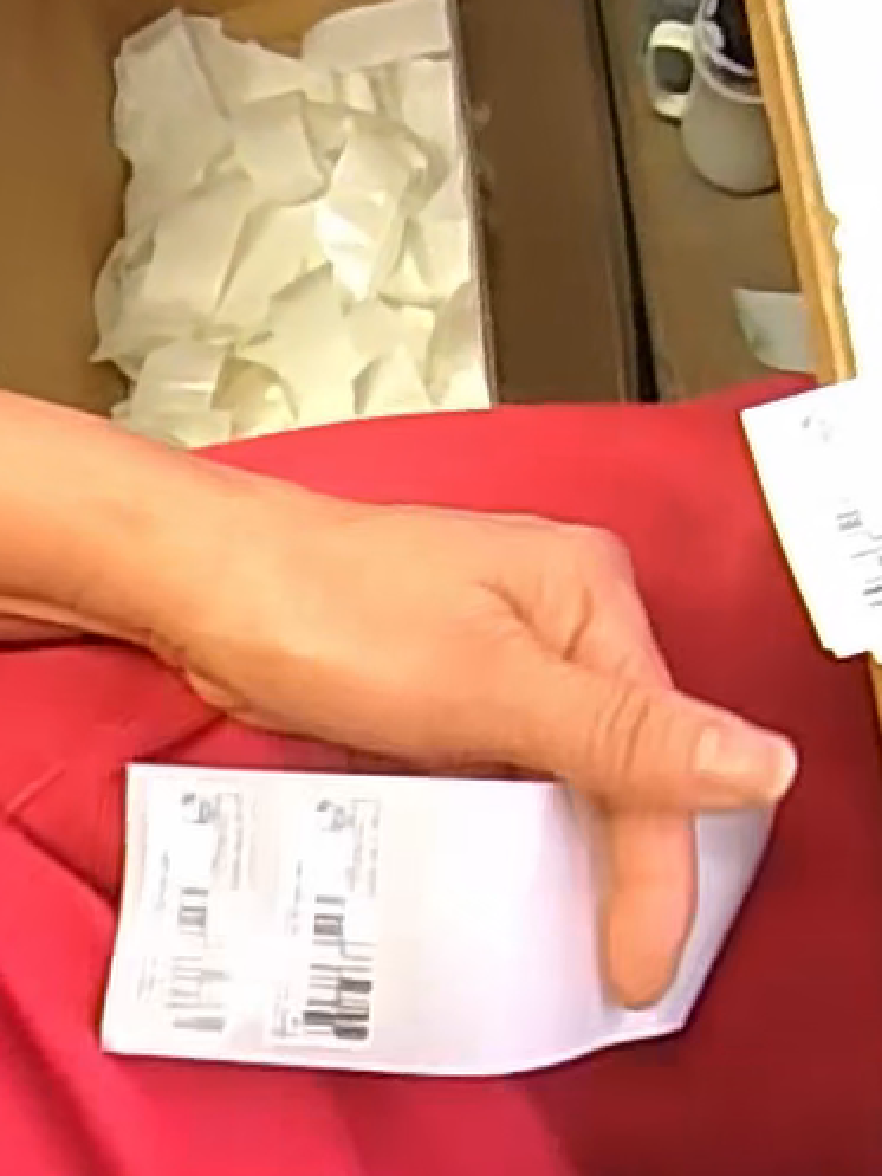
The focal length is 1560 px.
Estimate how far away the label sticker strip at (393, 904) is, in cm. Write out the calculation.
Opposite edges: (120, 908), (725, 946)
True size: about 11.4 cm
Apparent size = sqrt((725 - 120)^2 + (946 - 908)^2) = 606 px
Depth = focal length * true size / apparent size = 1560 * 11.4 / 606 = 29.3 cm
